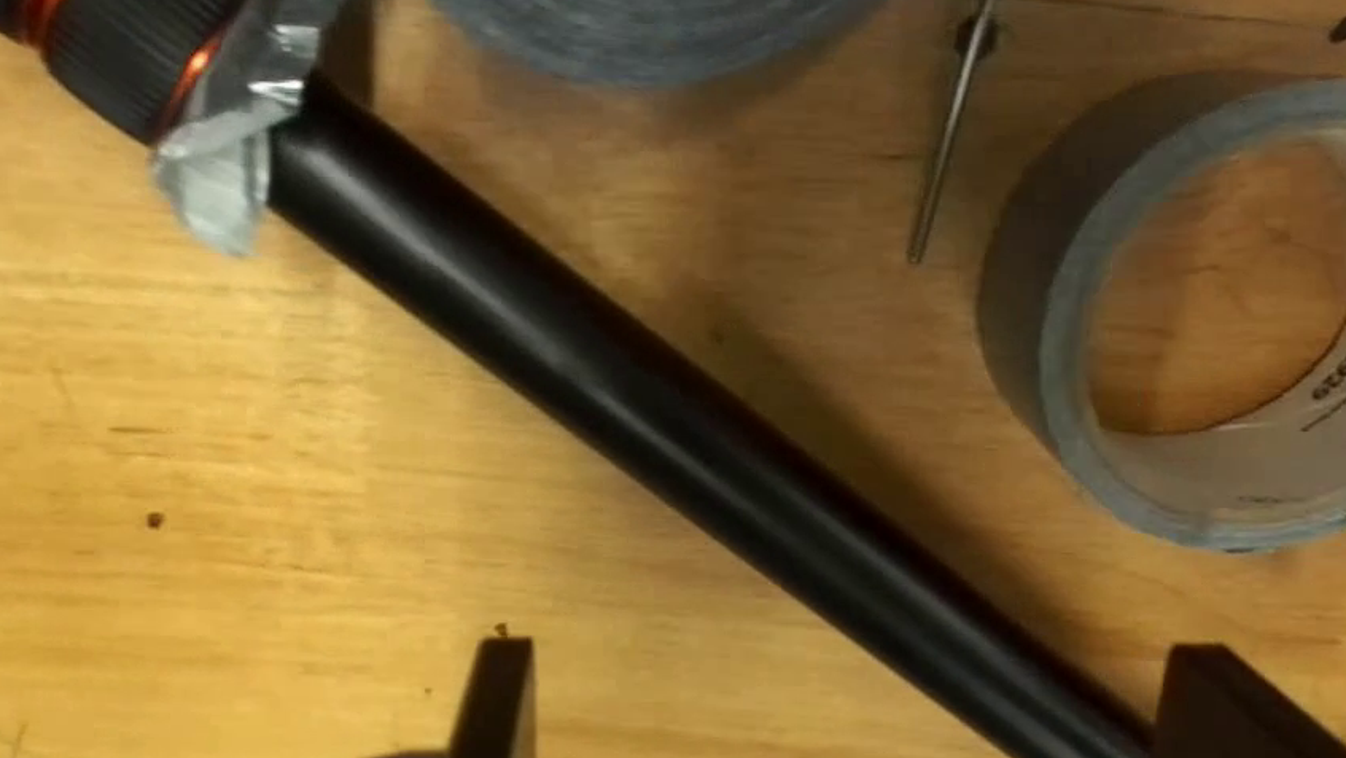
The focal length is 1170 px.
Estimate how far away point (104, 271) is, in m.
0.274
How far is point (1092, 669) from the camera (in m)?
0.308
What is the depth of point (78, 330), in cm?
28.0
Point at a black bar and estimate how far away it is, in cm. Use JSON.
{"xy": [377, 204], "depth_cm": 22.2}
